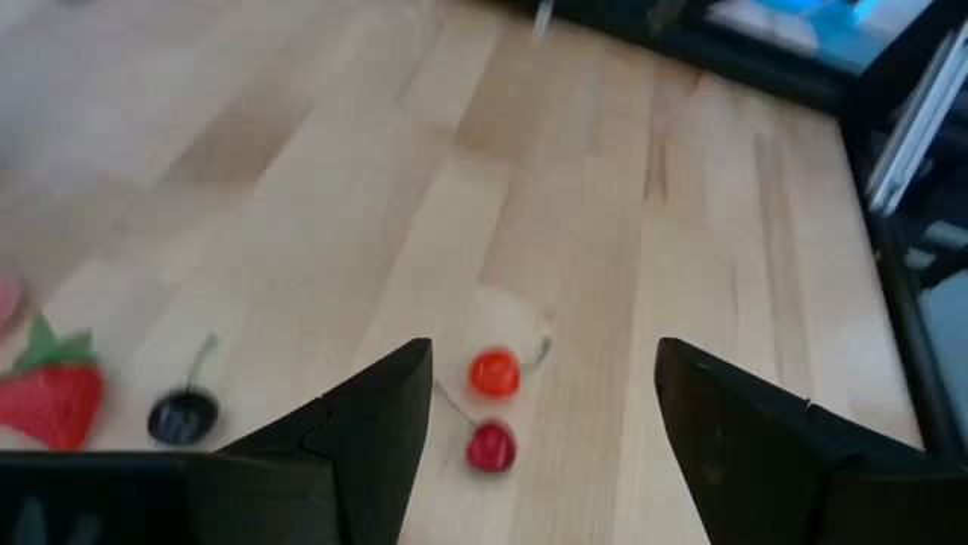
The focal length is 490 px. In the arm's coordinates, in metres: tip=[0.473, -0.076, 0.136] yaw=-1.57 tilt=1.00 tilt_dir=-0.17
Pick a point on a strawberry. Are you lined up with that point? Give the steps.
Strawberry: pixel (49, 397)
Going straight down, the gripper lands at: (435, 496)
Gap right in the picture ≈ -0.151 m
Gap up in the picture ≈ 0.022 m
Picture right, in the arm's axes = (cos(yaw), sin(yaw)) = (cos(-1.57), sin(-1.57)) = (0.001, -1.000)
Picture up, in the arm's axes = (-sin(yaw), cos(yaw)) = (1.000, 0.001)
Move = gap right × picture right + gap up × picture up = -0.151 × (0.001, -1.000) + 0.022 × (1.000, 0.001) = (0.022, 0.151) m
Target = tip + move = (0.473, -0.076) + (0.022, 0.151) = (0.495, 0.075) m
Distance to move = √(0.022² + 0.151²) = 0.153 m
Lined up (within 0.02 m)? 0.153 ≥ 0.02, so no
